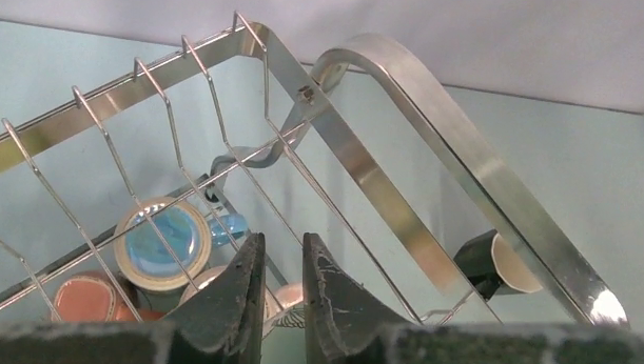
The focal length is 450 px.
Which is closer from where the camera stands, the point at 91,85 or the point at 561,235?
the point at 561,235

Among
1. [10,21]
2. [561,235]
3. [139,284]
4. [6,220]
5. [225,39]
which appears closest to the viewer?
[139,284]

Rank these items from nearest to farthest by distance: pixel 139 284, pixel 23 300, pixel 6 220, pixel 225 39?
pixel 139 284 < pixel 225 39 < pixel 23 300 < pixel 6 220

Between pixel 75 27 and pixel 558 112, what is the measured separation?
0.777 m

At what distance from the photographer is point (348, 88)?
69.8cm

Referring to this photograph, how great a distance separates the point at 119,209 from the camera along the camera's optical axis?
54.2cm

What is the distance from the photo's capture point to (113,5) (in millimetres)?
567

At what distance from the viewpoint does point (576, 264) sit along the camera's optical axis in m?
0.190

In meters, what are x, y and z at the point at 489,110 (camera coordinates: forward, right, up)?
(0.761, 0.273, 0.117)

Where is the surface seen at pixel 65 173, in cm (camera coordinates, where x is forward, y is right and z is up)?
(53.8, -31.7, 1.1)

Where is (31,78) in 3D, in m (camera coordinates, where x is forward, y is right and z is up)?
(0.564, -0.379, 0.135)

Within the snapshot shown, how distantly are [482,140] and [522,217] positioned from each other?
0.118ft

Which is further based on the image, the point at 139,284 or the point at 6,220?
the point at 6,220

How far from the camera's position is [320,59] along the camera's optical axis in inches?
9.06

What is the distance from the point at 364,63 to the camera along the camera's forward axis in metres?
0.206

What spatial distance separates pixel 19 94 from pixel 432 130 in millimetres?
570

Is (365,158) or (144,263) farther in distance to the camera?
(365,158)

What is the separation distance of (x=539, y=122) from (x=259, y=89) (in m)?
0.474

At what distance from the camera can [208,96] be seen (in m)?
0.626

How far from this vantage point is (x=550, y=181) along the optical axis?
74.8 cm

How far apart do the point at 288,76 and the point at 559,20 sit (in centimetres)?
51.7

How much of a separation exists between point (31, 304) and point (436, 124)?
471 mm

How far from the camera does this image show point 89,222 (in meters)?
0.527
